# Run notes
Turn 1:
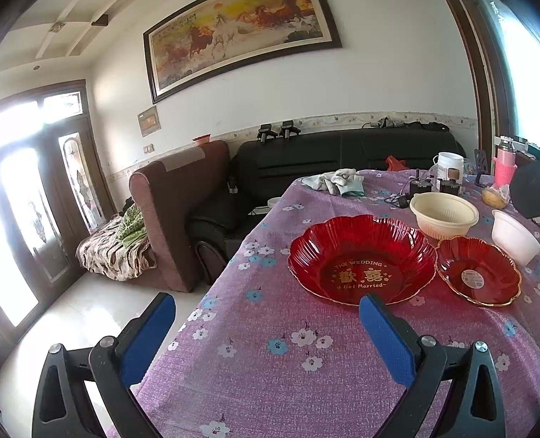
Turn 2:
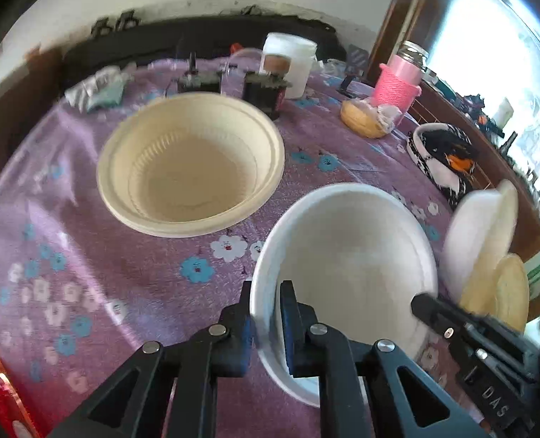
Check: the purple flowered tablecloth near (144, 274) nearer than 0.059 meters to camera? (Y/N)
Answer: N.
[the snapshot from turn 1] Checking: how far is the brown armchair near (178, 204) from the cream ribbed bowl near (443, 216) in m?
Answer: 1.34 meters.
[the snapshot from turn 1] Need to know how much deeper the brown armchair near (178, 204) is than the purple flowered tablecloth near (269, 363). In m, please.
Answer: 1.11 meters.
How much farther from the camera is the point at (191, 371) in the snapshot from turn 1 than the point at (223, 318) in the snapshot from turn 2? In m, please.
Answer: 0.10 meters.
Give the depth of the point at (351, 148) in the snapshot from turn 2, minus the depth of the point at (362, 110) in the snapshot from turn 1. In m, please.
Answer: -1.21 meters.
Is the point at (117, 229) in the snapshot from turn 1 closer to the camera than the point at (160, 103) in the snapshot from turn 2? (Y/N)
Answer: N.
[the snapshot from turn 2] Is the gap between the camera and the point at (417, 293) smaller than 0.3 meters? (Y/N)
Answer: Y.
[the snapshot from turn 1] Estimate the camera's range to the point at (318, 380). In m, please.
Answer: 0.16 meters.
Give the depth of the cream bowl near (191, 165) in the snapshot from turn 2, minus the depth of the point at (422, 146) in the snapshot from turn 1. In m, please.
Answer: -1.05 meters.
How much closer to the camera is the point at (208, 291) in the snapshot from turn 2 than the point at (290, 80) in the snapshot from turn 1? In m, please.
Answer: 1.38 meters.
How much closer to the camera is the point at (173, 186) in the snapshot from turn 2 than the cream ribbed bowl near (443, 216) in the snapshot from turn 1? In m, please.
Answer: 0.16 meters.
